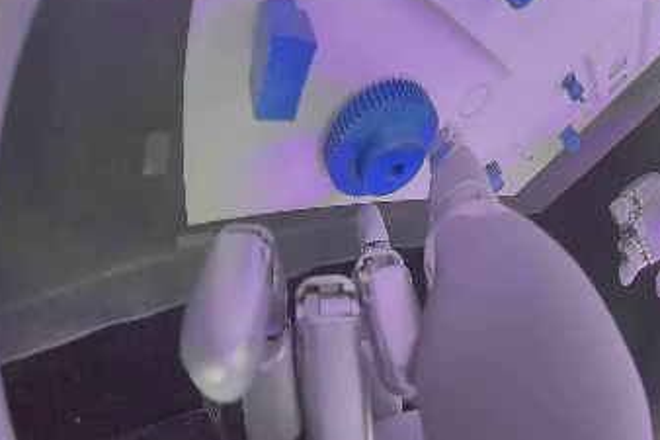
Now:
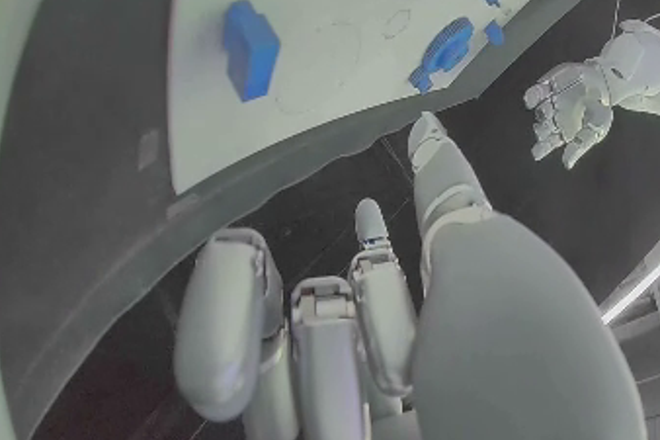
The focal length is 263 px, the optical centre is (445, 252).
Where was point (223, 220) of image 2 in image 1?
hidden
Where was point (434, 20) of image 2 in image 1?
[514, 108]
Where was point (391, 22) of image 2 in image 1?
[467, 96]
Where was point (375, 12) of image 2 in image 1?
[451, 76]
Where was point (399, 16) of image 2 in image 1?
[477, 91]
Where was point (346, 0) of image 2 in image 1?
[417, 46]
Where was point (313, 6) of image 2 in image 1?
[375, 39]
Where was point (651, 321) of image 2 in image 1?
out of view
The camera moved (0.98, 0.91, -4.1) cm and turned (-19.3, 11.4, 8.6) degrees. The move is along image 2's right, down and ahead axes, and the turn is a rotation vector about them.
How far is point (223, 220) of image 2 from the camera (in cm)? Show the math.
In image 1: hidden, so can't triangulate
Depth by eye ≈ 17.3 cm
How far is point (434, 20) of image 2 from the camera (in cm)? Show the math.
In image 1: (514, 108)
Lens distortion: too large to triangulate
Depth by eye ≈ 19.3 cm
